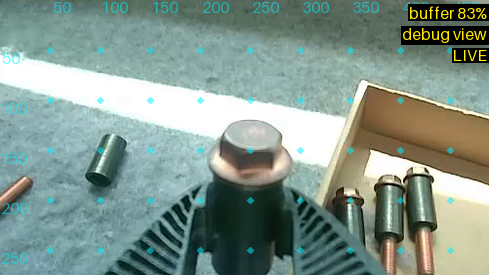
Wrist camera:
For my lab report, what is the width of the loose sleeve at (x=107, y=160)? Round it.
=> 2 cm
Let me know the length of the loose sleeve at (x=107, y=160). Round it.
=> 4 cm
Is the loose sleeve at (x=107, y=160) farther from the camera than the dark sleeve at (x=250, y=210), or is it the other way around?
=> the loose sleeve
